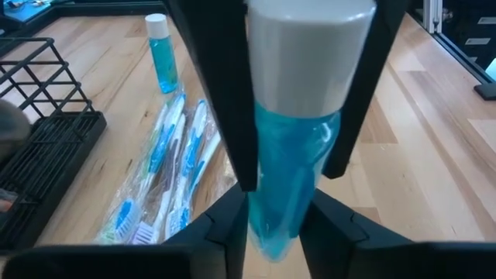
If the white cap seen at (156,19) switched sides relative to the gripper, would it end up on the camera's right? yes
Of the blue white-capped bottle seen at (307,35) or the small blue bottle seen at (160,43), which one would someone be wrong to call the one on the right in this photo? the small blue bottle
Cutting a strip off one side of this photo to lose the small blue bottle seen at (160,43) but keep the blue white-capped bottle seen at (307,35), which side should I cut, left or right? left
